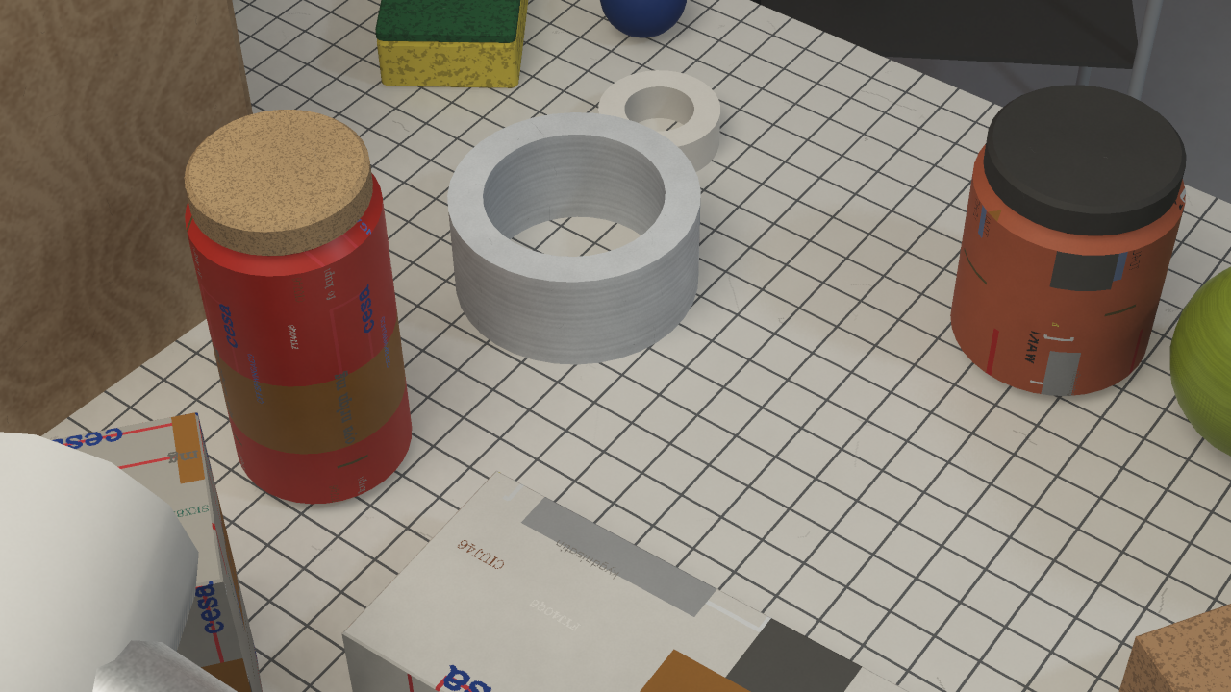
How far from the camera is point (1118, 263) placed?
751 mm

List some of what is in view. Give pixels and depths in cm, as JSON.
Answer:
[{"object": "jar", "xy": [1067, 239], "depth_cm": 74.7}]

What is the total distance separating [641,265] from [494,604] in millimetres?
169

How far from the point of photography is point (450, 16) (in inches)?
36.85

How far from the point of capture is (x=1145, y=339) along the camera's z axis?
2.639 feet

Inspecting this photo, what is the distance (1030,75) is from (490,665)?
1.574 m

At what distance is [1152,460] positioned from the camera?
786 mm

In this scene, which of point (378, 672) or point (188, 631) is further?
point (378, 672)

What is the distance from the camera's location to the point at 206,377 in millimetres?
823

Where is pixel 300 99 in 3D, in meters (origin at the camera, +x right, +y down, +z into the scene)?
(-0.150, -0.118, 0.948)

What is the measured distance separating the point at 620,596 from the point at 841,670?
8.1 centimetres

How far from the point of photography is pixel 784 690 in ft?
2.188

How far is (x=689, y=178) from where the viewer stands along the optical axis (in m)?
0.833

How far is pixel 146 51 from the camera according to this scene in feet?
2.442

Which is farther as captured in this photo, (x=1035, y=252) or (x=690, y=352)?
(x=690, y=352)

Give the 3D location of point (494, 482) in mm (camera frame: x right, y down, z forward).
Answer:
(-44, 50, 731)

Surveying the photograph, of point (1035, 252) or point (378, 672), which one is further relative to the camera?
point (1035, 252)

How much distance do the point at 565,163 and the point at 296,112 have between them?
0.596 ft
